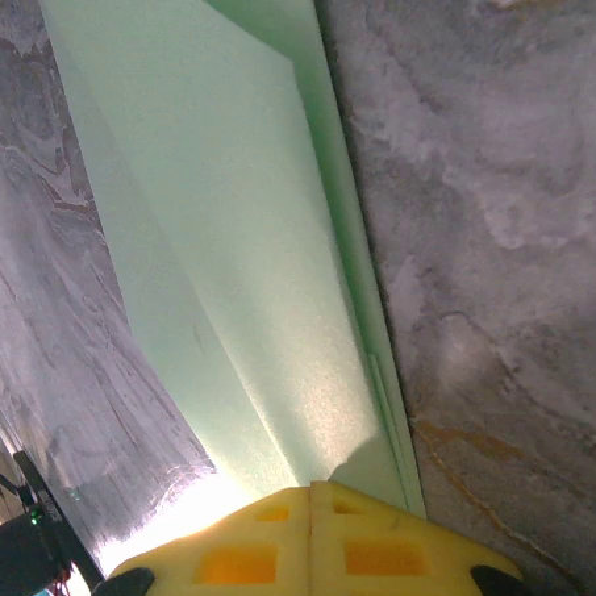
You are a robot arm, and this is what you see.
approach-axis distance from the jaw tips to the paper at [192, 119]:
0.9 inches
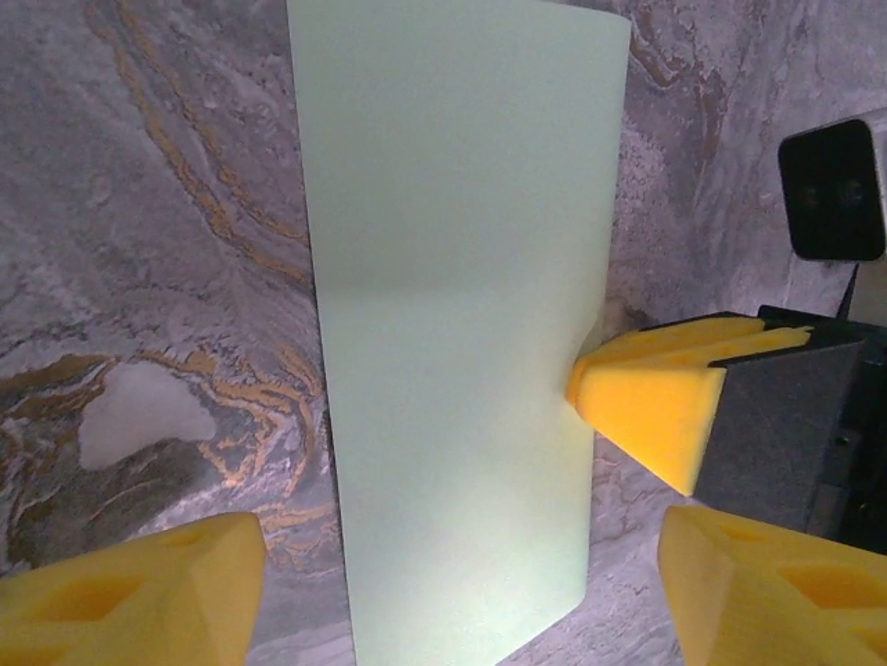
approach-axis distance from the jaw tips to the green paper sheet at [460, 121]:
2.5 inches
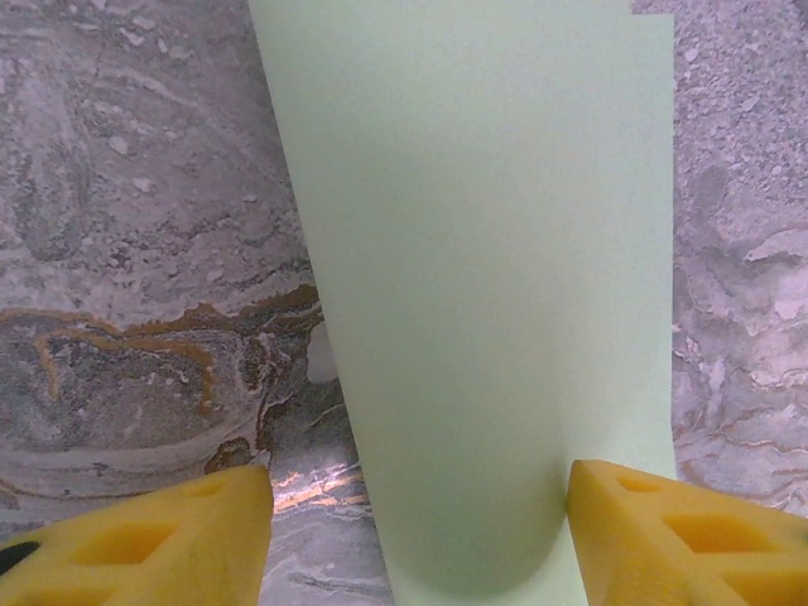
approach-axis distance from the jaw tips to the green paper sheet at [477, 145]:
1.0 inches
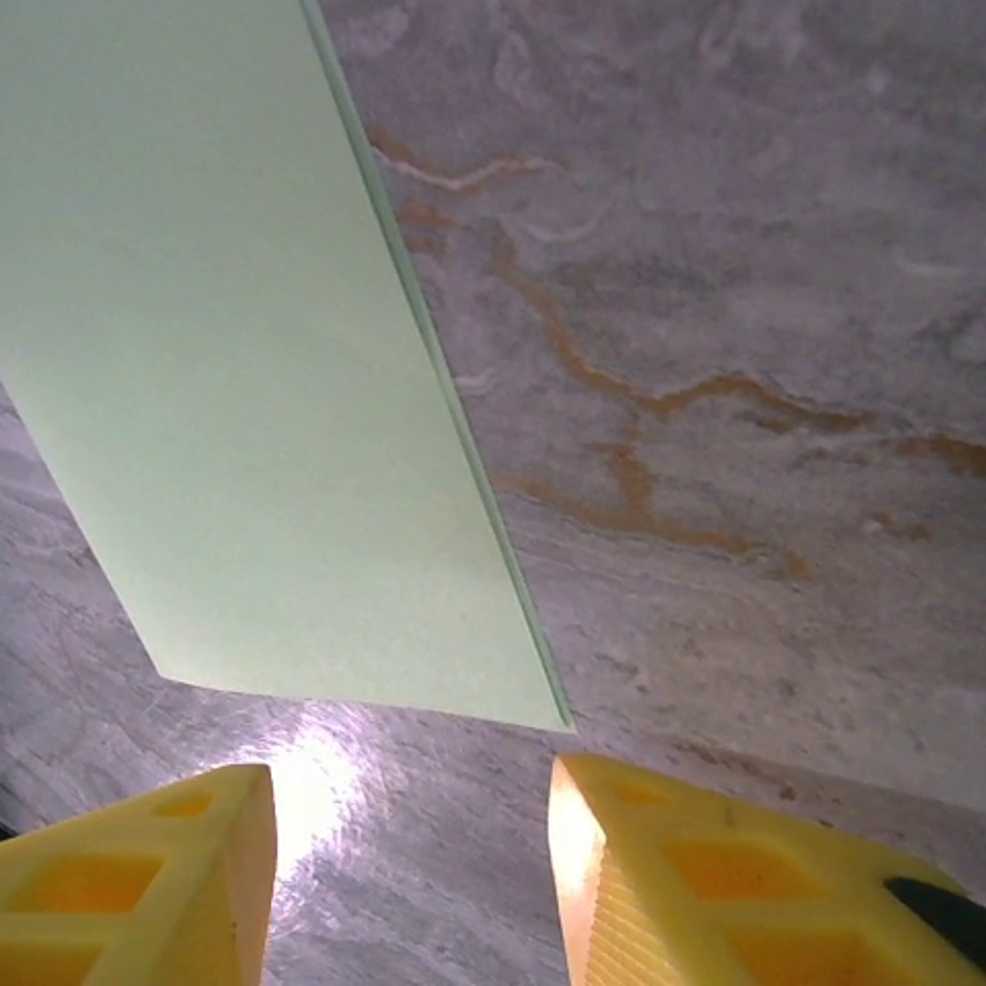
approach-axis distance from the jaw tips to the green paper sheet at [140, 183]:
1.7 inches
